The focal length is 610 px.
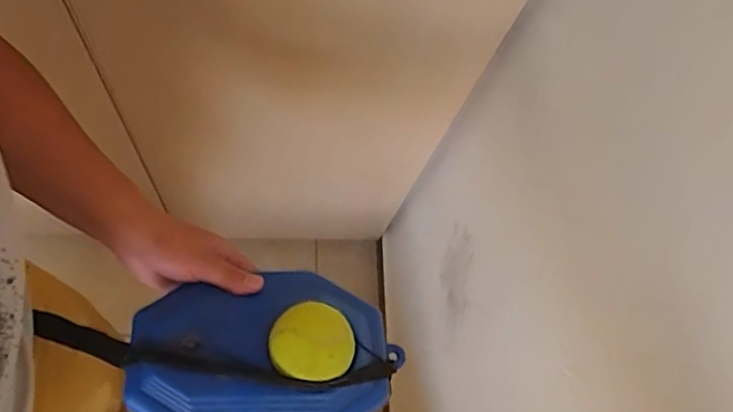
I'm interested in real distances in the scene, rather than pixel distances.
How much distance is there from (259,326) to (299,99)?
0.370m

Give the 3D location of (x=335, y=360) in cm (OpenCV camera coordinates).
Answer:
(-2.3, 11.1, 43.7)

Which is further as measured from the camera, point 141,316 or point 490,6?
point 490,6

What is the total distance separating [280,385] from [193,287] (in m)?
0.109

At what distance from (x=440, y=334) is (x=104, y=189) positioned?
585 mm

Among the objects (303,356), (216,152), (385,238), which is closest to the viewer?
(303,356)

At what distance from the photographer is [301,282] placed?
49.7cm

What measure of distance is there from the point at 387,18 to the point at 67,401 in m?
0.527

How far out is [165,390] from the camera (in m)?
0.435

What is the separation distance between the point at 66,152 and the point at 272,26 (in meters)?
0.307

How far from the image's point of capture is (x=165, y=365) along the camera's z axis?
1.437ft

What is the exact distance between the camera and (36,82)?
0.443 m

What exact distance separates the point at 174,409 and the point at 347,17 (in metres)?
0.427

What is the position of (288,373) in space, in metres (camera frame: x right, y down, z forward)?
(-0.056, 0.122, 0.436)

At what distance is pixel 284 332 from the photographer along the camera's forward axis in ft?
1.438

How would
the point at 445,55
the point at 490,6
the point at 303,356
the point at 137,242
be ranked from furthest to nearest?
the point at 445,55 → the point at 490,6 → the point at 137,242 → the point at 303,356

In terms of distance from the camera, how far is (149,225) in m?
0.475

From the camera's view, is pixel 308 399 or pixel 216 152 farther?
pixel 216 152

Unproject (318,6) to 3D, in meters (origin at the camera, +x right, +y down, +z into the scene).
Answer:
(-0.052, -0.213, 0.648)

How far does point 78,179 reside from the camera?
0.459m

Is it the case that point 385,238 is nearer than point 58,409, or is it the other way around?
point 58,409

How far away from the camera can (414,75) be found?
2.259ft

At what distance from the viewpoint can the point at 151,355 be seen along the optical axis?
1.446ft
